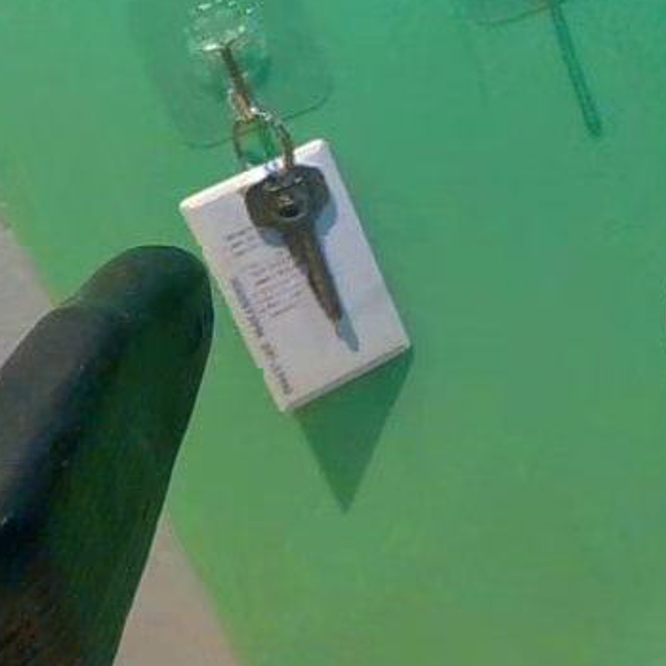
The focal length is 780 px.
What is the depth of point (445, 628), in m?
0.320
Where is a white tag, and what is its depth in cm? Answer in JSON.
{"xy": [306, 353], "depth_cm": 26.3}
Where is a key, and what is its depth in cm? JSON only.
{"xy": [285, 205], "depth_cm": 24.6}
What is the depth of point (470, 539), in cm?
30.3
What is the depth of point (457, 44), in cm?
24.0
